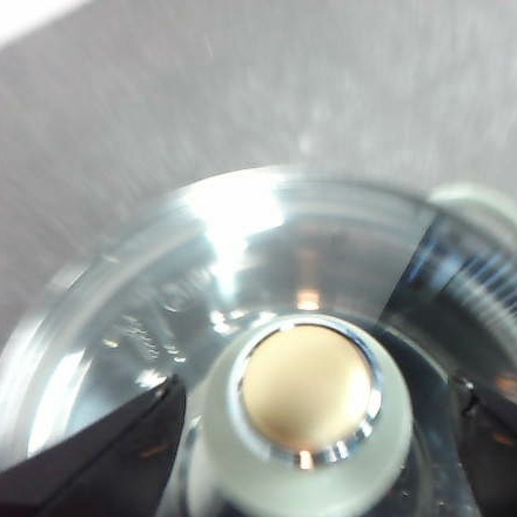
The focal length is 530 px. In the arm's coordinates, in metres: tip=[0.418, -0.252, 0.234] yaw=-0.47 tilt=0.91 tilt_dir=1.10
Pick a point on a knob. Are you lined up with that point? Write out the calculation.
Knob: pixel (304, 428)
Where the gripper would land if lowered vertically: (316, 423)
Error right in the image ≈ -0.003 m
Error up in the image ≈ -0.001 m
Image right, in the arm's axes = (cos(yaw), sin(yaw)) = (cos(-0.47), sin(-0.47)) = (0.892, -0.453)
Image up, in the arm's axes = (-sin(yaw), cos(yaw)) = (0.453, 0.892)
Move = error right × image right + error up × image up = -0.003 × (0.892, -0.453) + (-0.001) × (0.453, 0.892) = (-0.003, 0.000) m
Goal = tip + move = (0.418, -0.252) + (-0.003, 0.000) = (0.415, -0.252) m
Distance to move = √((-0.003)² + 0.000²) = 0.003 m
Lined up (within 0.02 m)? 0.003 < 0.02, so yes
